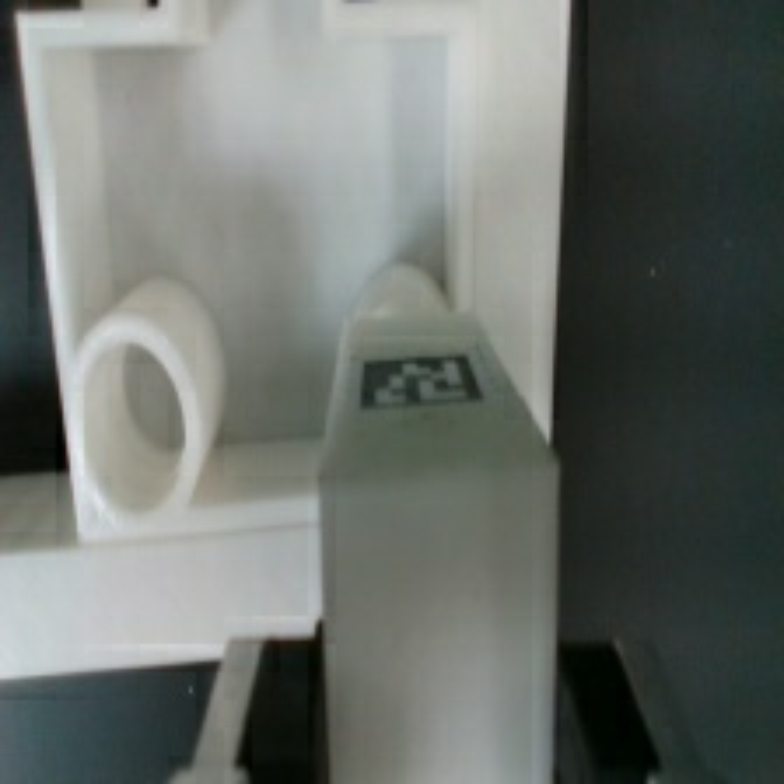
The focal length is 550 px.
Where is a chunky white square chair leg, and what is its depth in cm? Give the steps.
Location: (439, 579)
Endpoints: (323, 547), (554, 547)
Size in the image = 554 − 323 = 231 px
Physical size ≈ 3.0 cm
Distance = focal length × physical size ÷ size in the image = 550 × 3.0 ÷ 231 = 7.1 cm
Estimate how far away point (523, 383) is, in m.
0.146
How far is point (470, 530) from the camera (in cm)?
7.2
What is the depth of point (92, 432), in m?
0.151
